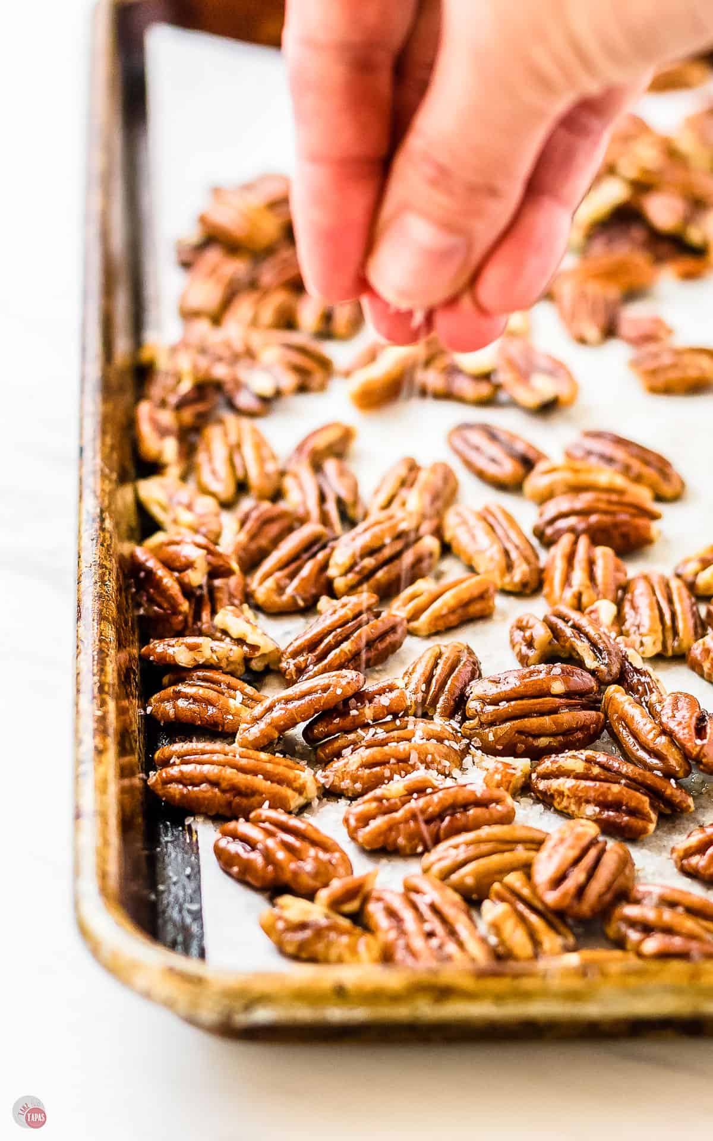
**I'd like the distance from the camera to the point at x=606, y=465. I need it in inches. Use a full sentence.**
The point at x=606, y=465 is at a depth of 17 inches.

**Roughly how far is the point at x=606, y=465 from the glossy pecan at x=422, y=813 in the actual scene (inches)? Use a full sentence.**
The segment joining the point at x=606, y=465 and the glossy pecan at x=422, y=813 has a length of 5 inches.

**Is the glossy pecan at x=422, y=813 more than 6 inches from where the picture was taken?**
yep

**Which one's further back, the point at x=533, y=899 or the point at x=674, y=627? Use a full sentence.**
For the point at x=533, y=899 versus the point at x=674, y=627, the deeper object is the point at x=674, y=627.

